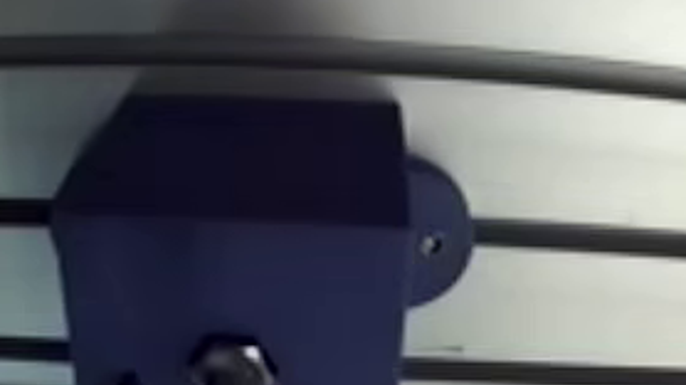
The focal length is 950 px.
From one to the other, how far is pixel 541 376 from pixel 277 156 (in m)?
0.13

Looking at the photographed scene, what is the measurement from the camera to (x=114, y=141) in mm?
224

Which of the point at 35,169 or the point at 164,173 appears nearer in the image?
the point at 164,173

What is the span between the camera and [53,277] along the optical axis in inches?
10.96

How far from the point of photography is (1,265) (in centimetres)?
27.6

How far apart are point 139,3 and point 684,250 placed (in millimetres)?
173

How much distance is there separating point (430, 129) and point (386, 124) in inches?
0.90

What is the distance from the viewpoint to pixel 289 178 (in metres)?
0.21

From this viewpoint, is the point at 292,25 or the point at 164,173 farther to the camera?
the point at 292,25

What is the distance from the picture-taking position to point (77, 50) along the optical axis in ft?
0.83

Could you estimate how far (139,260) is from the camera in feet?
0.64

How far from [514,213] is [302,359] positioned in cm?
8.9

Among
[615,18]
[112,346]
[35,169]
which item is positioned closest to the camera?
[112,346]

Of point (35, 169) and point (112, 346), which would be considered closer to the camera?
point (112, 346)

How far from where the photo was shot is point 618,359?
288mm

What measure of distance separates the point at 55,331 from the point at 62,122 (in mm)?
72

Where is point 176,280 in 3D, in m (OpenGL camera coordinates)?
(-0.035, -0.018, -0.197)

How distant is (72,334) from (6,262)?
0.09 metres

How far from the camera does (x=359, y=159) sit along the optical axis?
0.22 meters

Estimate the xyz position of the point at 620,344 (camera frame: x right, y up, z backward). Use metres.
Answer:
(0.087, -0.046, -0.286)

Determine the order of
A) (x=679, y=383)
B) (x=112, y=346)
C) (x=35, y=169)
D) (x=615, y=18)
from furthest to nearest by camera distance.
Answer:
(x=679, y=383) > (x=35, y=169) > (x=615, y=18) > (x=112, y=346)

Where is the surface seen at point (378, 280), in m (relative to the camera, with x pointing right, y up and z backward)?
(0.007, -0.018, -0.196)

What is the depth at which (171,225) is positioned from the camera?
19.2cm
